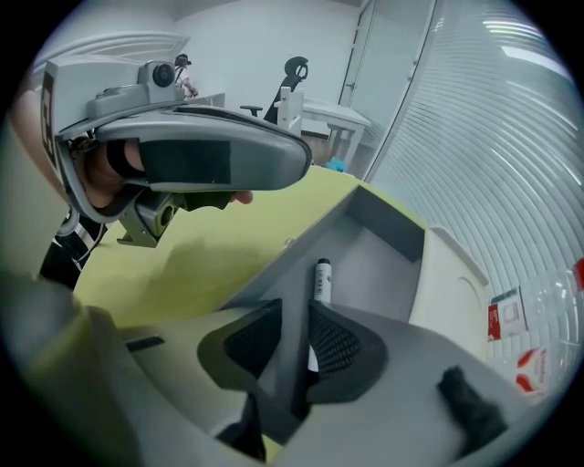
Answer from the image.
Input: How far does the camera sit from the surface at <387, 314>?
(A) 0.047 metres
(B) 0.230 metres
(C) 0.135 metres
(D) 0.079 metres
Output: C
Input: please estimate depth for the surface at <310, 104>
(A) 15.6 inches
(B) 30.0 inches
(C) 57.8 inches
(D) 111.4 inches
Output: B
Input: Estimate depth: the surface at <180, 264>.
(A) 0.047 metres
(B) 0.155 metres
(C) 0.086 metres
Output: B
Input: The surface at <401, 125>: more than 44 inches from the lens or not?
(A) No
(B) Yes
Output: A
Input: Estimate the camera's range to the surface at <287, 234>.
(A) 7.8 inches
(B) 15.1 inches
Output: A
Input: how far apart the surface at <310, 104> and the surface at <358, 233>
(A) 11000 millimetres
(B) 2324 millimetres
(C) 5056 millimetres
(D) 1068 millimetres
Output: D
